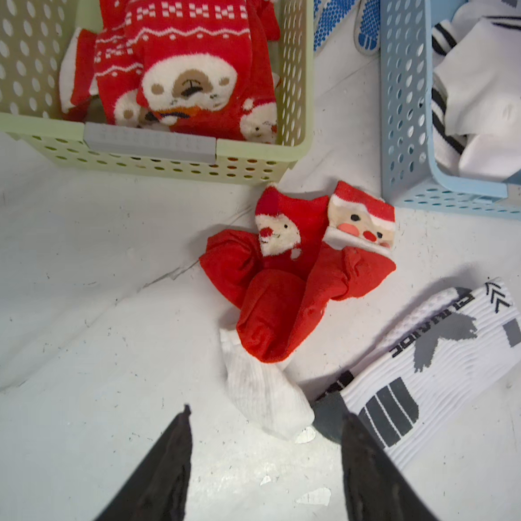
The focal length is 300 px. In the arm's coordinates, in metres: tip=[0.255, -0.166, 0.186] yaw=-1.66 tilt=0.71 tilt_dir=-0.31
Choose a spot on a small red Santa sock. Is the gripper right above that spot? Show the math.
Small red Santa sock: at (353, 266)
Where the gripper would land: (236, 372)
Offset right in the picture: about 0.085 m
Offset up in the picture: about 0.075 m
Picture right, in the arm's axes = (cos(yaw), sin(yaw)) = (cos(-1.66), sin(-1.66)) = (-0.089, -0.996)
Picture up, in the arm's axes = (-sin(yaw), cos(yaw)) = (0.996, -0.089)
Move = offset right * picture right + offset up * picture up = 0.085 * (-0.089, -0.996) + 0.075 * (0.996, -0.089) = (0.067, -0.091) m
Target = tip + move = (0.255, -0.166) + (0.067, -0.091) = (0.322, -0.257) m
Distance to move = sqrt(0.067^2 + (-0.091)^2) = 0.113 m
Lined up (within 0.02 m)? 0.113 >= 0.02, so no
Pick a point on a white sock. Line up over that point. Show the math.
White sock: at (453, 353)
Where the gripper would land: (236, 372)
Offset right in the picture: about 0.197 m
Offset up in the picture: about 0.011 m
Picture right, in the arm's axes = (cos(yaw), sin(yaw)) = (cos(-1.66), sin(-1.66)) = (-0.089, -0.996)
Picture up, in the arm's axes = (-sin(yaw), cos(yaw)) = (0.996, -0.089)
Move = offset right * picture right + offset up * picture up = 0.197 * (-0.089, -0.996) + 0.011 * (0.996, -0.089) = (-0.007, -0.197) m
Target = tip + move = (0.255, -0.166) + (-0.007, -0.197) = (0.248, -0.363) m
Distance to move = sqrt((-0.007)^2 + (-0.197)^2) = 0.197 m
Lined up before the move (within 0.02 m)? 0.197 >= 0.02, so no
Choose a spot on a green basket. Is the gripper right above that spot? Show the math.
Green basket: at (25, 30)
Where the gripper would land: (236, 372)
Offset right in the picture: about -0.157 m
Offset up in the picture: about 0.224 m
Picture right, in the arm's axes = (cos(yaw), sin(yaw)) = (cos(-1.66), sin(-1.66)) = (-0.089, -0.996)
Picture up, in the arm's axes = (-sin(yaw), cos(yaw)) = (0.996, -0.089)
Move = offset right * picture right + offset up * picture up = -0.157 * (-0.089, -0.996) + 0.224 * (0.996, -0.089) = (0.237, 0.136) m
Target = tip + move = (0.255, -0.166) + (0.237, 0.136) = (0.492, -0.030) m
Distance to move = sqrt(0.237^2 + 0.136^2) = 0.273 m
Lined up (within 0.02 m)? 0.273 >= 0.02, so no
